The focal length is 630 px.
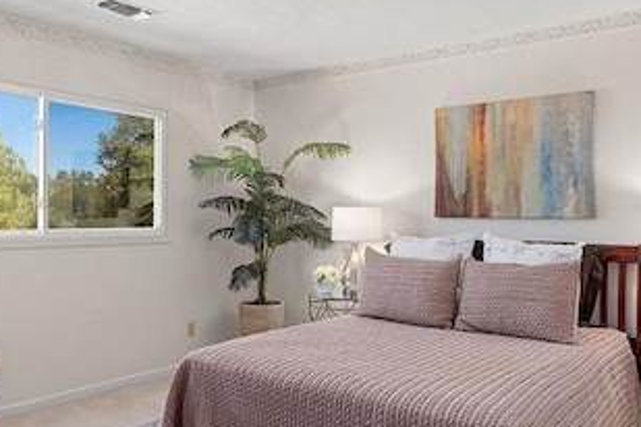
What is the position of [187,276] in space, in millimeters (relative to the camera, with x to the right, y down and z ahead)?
(-1066, 504, 4941)

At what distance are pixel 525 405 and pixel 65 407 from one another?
298 centimetres

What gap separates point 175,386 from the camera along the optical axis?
2.83m

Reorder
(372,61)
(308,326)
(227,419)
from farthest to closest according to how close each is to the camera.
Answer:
(372,61), (308,326), (227,419)

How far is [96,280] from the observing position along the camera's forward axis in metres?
4.27

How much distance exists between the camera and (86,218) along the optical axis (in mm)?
4303

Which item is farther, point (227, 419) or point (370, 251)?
point (370, 251)

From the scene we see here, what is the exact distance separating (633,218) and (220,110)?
3.17 meters

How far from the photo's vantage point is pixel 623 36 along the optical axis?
383 centimetres

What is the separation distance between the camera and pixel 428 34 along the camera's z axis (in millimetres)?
4177

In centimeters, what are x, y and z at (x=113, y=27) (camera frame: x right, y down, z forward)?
(-135, -120, 400)

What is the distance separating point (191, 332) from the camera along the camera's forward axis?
497 centimetres

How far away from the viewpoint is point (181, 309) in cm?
488

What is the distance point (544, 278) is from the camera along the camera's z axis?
129 inches

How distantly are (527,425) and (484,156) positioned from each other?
2.53m

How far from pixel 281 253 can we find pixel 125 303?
1.44 meters

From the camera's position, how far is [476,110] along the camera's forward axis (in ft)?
14.2

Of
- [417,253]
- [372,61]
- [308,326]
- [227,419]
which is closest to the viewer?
[227,419]

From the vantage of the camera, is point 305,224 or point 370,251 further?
point 305,224

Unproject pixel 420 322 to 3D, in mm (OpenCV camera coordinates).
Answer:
(544, 605, 3520)

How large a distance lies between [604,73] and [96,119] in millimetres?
3334

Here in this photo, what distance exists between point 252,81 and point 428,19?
2063 mm

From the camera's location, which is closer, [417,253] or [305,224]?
[417,253]
